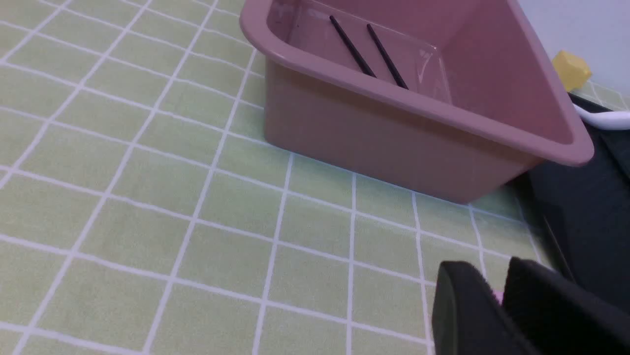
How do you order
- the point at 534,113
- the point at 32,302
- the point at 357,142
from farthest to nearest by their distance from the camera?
the point at 534,113 → the point at 357,142 → the point at 32,302

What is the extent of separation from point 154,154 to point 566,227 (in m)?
0.293

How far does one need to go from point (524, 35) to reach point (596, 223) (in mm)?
170

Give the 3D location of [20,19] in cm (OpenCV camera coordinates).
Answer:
(-20.4, -11.2, 30.6)

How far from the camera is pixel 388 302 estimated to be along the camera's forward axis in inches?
10.03

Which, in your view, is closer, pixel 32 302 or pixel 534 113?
pixel 32 302

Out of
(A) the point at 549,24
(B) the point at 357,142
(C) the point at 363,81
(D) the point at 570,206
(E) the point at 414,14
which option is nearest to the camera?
(C) the point at 363,81

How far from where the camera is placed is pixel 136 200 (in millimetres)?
242

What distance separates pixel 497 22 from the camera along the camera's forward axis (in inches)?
16.33

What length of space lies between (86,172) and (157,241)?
58 mm

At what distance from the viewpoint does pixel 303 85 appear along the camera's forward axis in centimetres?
24.8

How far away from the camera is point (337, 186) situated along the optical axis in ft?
0.995

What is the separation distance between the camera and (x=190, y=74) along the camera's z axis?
12.92 inches

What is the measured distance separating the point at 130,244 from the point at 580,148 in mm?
262

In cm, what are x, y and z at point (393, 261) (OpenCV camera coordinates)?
(4.7, 4.9, 27.6)

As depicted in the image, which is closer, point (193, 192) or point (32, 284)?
point (32, 284)

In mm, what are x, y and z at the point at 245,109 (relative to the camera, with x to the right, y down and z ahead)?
(-52, -54, 324)

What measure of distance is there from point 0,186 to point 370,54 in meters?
0.331

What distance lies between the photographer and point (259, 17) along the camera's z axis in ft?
0.791

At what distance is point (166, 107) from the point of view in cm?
29.7

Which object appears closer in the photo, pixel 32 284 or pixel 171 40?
pixel 32 284

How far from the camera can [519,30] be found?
1.239ft

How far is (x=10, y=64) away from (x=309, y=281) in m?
0.228
